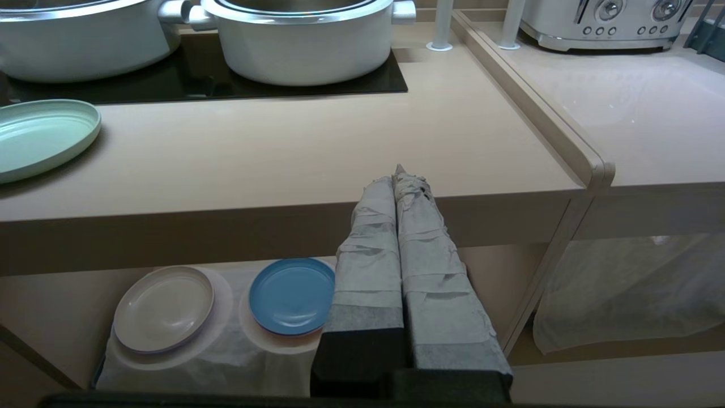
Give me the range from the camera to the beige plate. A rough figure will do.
approx. 76 centimeters
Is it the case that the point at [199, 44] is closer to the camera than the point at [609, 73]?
no
